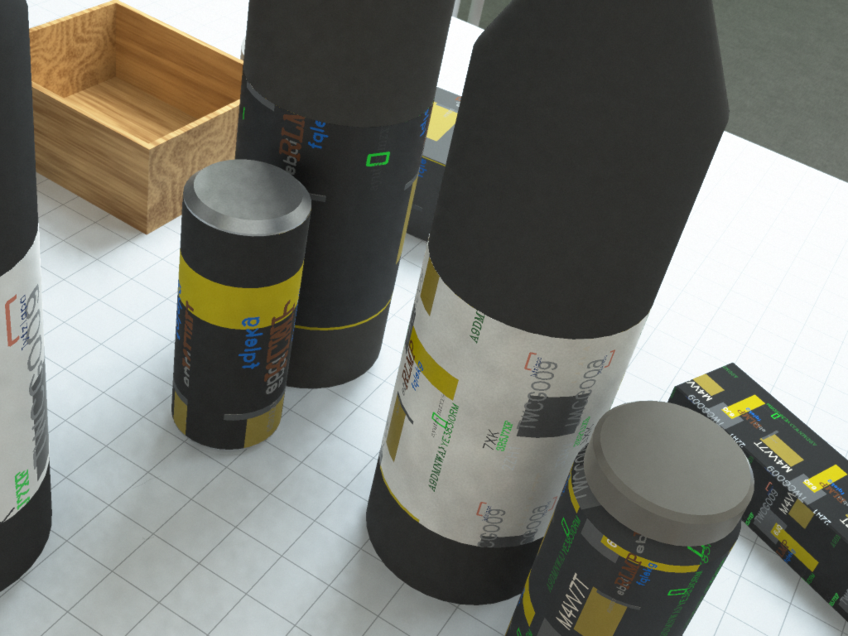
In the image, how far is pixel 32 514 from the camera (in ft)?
1.406

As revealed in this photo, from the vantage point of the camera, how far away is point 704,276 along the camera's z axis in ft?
2.317

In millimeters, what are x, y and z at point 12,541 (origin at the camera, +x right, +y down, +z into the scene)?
(-161, 87, 422)

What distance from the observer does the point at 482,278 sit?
37.0 cm

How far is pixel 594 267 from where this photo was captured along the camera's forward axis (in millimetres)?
355

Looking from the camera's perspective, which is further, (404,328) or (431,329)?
(404,328)

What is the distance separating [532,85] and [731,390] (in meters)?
0.284

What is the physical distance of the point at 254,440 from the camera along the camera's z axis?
510 millimetres

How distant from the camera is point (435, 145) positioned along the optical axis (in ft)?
2.155

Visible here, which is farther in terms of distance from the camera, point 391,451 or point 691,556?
point 391,451

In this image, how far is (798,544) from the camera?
514mm

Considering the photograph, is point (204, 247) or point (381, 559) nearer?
point (204, 247)

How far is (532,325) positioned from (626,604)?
0.099m

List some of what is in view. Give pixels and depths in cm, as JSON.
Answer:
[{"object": "can", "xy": [237, 301], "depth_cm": 45.0}]

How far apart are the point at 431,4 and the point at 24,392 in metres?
0.219

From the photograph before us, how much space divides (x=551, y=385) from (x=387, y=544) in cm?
12.8

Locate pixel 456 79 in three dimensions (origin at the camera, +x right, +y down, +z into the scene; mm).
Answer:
(26, -190, 859)

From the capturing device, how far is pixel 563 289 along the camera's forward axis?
1.182 ft
